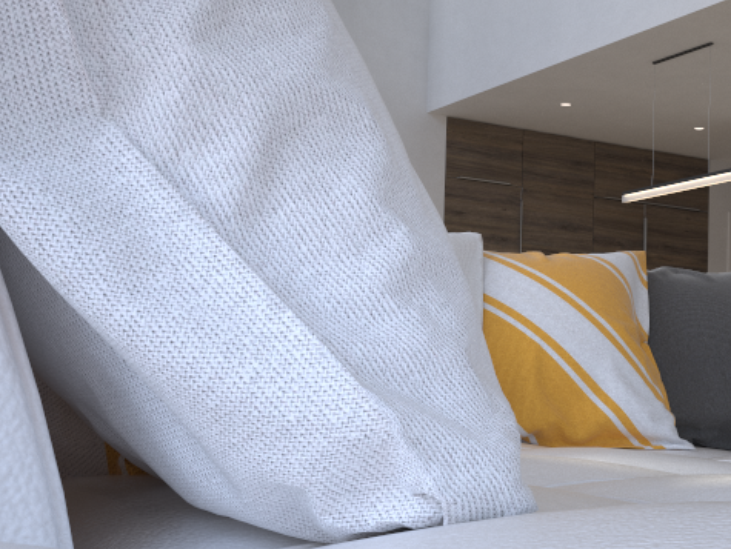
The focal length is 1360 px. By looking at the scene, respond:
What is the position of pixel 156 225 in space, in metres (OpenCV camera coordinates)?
(-0.08, -0.02, 0.57)

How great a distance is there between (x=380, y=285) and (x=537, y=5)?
24.5 feet

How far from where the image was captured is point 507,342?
2435 millimetres

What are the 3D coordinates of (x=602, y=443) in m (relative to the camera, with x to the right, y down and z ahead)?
(0.43, 0.31, 2.42)

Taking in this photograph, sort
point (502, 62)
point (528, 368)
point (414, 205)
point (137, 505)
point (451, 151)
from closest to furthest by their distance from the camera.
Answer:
point (414, 205)
point (137, 505)
point (528, 368)
point (502, 62)
point (451, 151)

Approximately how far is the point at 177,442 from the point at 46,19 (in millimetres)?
190

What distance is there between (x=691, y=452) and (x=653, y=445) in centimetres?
7

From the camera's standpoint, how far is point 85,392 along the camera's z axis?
26.9 inches

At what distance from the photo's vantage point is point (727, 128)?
29.5 ft

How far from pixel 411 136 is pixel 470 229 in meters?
0.73

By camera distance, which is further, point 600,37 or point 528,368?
point 600,37

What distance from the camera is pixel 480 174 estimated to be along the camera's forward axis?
913 cm

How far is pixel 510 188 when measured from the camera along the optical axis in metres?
9.22

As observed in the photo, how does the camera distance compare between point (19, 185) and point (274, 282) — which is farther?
point (274, 282)

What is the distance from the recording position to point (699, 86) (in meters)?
7.95

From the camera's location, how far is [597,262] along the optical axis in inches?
103

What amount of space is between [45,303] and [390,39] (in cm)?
841

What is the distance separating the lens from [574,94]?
829 cm

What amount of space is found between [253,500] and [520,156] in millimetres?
8812

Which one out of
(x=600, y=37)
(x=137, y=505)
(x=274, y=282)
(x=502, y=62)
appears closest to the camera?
(x=274, y=282)

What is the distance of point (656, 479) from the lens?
3.36 ft

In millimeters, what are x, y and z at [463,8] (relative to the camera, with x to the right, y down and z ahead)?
(622, -1664, 8639)

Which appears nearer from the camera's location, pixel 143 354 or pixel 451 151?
pixel 143 354
